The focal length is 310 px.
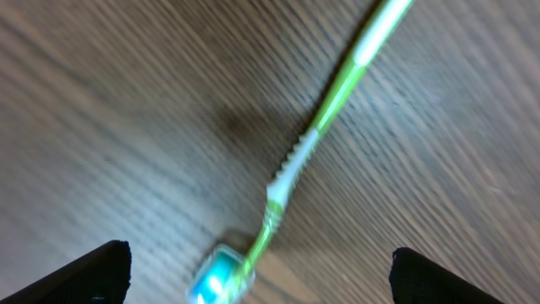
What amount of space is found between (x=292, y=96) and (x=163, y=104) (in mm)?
58

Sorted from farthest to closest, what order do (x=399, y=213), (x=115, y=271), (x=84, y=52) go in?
1. (x=399, y=213)
2. (x=84, y=52)
3. (x=115, y=271)

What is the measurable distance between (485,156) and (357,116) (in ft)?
0.209

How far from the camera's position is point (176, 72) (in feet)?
0.432

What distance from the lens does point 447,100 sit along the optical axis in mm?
137

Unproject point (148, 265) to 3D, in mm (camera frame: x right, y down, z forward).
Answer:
(-64, 59, 157)

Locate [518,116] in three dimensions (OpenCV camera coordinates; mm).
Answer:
(111, -16, 140)

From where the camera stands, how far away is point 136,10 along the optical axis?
0.124 m

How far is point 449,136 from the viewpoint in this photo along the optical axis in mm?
142

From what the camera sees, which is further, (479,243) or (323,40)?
(479,243)

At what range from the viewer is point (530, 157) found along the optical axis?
145mm

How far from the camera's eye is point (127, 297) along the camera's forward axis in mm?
163

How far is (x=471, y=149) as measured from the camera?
144 millimetres

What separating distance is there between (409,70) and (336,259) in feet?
0.317

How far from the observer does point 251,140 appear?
0.140 metres

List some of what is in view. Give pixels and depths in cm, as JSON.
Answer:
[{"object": "green-and-white toothbrush", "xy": [315, 141], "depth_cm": 13.6}]

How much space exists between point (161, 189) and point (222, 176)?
3.1 cm

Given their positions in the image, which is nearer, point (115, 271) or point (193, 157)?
point (115, 271)
